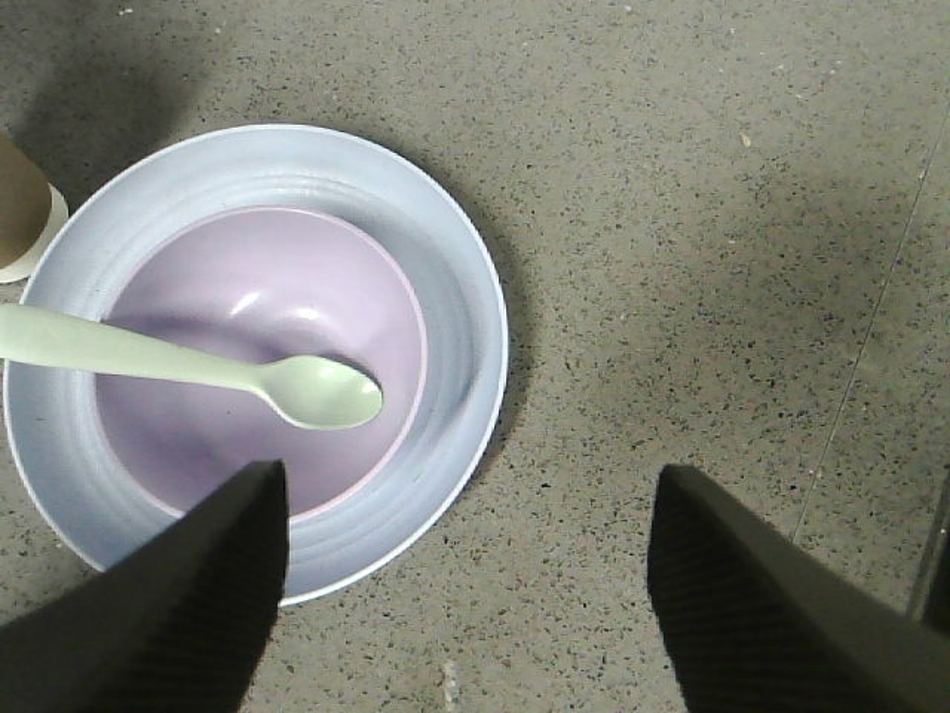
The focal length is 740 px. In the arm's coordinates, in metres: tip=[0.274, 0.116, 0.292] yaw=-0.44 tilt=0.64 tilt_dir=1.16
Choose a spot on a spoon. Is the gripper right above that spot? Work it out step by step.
Spoon: at (318, 392)
Where the gripper would land: (474, 529)
Offset right in the picture ~ -0.072 m
Offset up in the picture ~ 0.059 m
Picture right, in the arm's axes = (cos(yaw), sin(yaw)) = (cos(-0.44), sin(-0.44)) = (0.905, -0.426)
Picture up, in the arm's axes = (-sin(yaw), cos(yaw)) = (0.426, 0.905)
Move = offset right * picture right + offset up * picture up = -0.072 * (0.905, -0.426) + 0.059 * (0.426, 0.905) = (-0.040, 0.084) m
Goal = tip + move = (0.274, 0.116) + (-0.040, 0.084) = (0.234, 0.200) m
Distance to move = sqrt((-0.040)**2 + 0.084**2) = 0.093 m
Lined up (within 0.02 m)? 0.093 >= 0.02, so no
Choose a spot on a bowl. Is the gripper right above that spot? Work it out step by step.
Bowl: at (218, 177)
Where the gripper would land: (474, 529)
Offset right in the picture ~ -0.132 m
Offset up in the picture ~ 0.171 m
Picture right, in the arm's axes = (cos(yaw), sin(yaw)) = (cos(-0.44), sin(-0.44)) = (0.905, -0.426)
Picture up, in the arm's axes = (-sin(yaw), cos(yaw)) = (0.426, 0.905)
Move = offset right * picture right + offset up * picture up = -0.132 * (0.905, -0.426) + 0.171 * (0.426, 0.905) = (-0.047, 0.211) m
Goal = tip + move = (0.274, 0.116) + (-0.047, 0.211) = (0.227, 0.327) m
Distance to move = sqrt((-0.047)**2 + 0.211**2) = 0.216 m
Lined up (within 0.02 m)? 0.216 >= 0.02, so no
